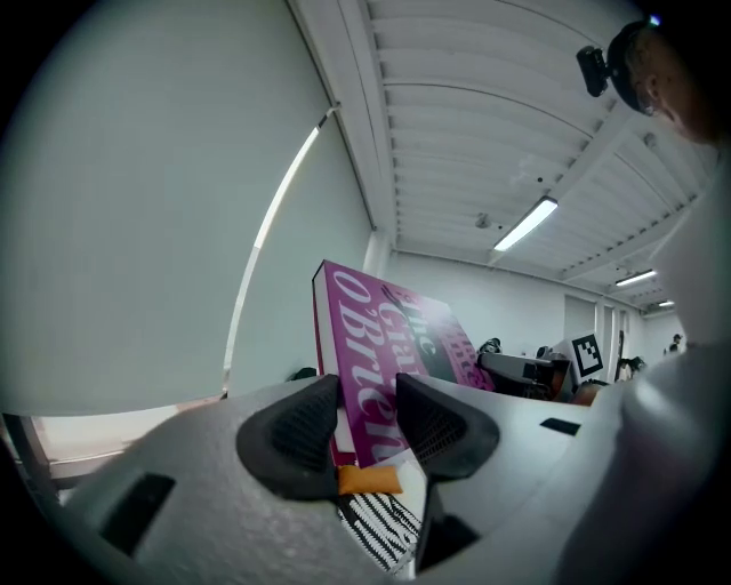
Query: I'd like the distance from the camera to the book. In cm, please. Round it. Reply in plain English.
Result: 12 cm, roughly.
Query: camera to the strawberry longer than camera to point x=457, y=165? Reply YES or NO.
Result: This photo doesn't show any strawberry.
